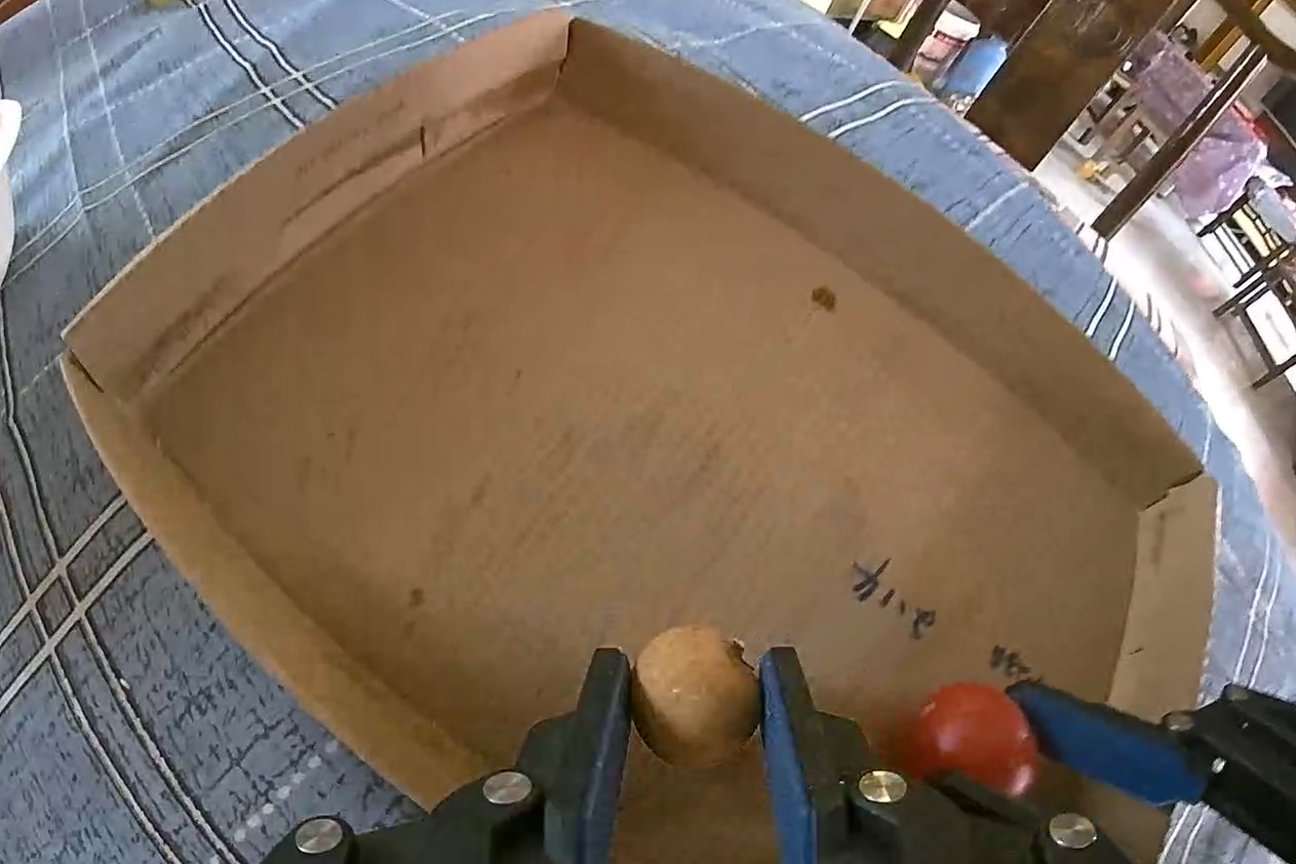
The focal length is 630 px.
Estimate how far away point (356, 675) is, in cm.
11.7
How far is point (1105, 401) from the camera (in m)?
0.19
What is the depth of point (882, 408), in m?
0.19
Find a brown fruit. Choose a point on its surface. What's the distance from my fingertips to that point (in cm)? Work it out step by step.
Where the fingertips would meet: pixel (691, 669), depth ≈ 13.1 cm
Brown fruit: pixel (696, 697), depth ≈ 11.0 cm
Forward = object depth - fingertip depth = 11.0 - 13.1 = -2.1 cm
Right of the fingertips ≈ 0.1 cm
Down from the fingertips ≈ 0.0 cm
Distance = √(forward² + right² + down²) = √((-2.1)² + 0.1² + 0.0²) = 2.1 cm
